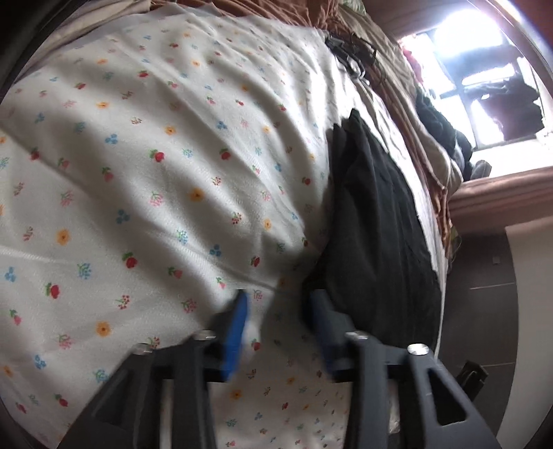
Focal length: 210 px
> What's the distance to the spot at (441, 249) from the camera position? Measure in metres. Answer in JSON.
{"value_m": 0.828}
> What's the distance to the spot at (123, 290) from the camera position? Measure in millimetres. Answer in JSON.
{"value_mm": 80}
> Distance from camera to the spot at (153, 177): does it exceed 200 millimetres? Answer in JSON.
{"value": false}
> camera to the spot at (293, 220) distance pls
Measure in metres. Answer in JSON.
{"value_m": 0.161}
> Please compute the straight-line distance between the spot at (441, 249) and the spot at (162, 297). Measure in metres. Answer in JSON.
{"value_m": 1.144}
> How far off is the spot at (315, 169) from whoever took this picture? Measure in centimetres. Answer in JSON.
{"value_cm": 18.8}
